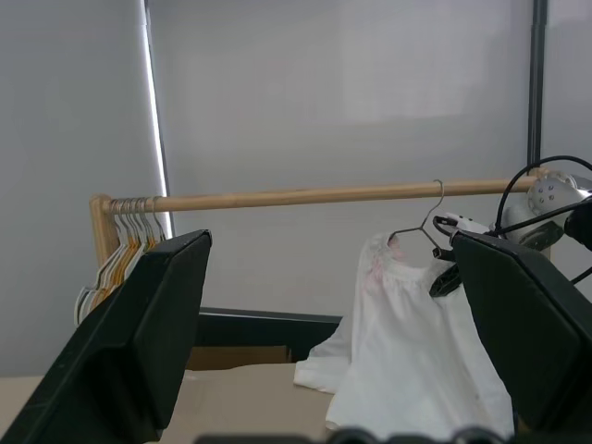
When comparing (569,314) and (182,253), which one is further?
(182,253)

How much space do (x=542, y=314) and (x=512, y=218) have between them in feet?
1.296

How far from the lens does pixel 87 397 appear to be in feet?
0.194

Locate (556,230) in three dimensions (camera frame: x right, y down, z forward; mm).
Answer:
(274, 6, 376)

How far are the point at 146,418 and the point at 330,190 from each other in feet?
1.995

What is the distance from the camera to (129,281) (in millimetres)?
74

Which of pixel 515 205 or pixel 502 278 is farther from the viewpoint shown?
pixel 515 205

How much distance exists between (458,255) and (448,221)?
1.212ft

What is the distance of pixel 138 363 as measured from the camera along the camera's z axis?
0.207 feet

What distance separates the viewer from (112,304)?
0.223ft

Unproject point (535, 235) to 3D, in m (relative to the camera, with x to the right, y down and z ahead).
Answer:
(0.258, 0.011, 0.386)

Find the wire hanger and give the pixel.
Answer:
[419, 228]

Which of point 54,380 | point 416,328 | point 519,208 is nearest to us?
point 54,380

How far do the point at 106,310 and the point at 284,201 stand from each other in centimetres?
60.3

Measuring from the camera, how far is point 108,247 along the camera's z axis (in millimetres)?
651

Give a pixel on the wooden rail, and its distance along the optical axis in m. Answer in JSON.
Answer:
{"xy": [305, 196], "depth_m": 0.665}

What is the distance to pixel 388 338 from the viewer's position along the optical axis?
1.713ft

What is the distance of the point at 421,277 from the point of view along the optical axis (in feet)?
1.686

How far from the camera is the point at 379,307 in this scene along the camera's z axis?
0.534m
